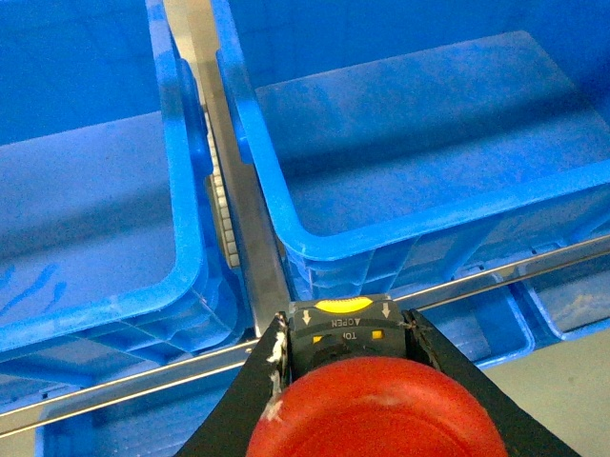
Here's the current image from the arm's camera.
I need to know which is nearer the camera, the surface at (175, 308) or the red button located at (376, 419). The red button located at (376, 419)
need distance the surface at (409, 256) to the surface at (146, 293)
Measure in centimeters. 16.6 cm
Tell me the depth offset from the surface at (320, 367) to the surface at (409, 256). Measure in centimeters. 19.0 cm
Distance of the red button located at (376, 419) relative to the surface at (189, 157)? Measure in centimeters. 22.1 cm
The surface at (579, 142) or the surface at (146, 293), farther from camera? The surface at (579, 142)
Checking: how far is the surface at (366, 129) from my camera right now? Measure in centimeters. 45.8 cm
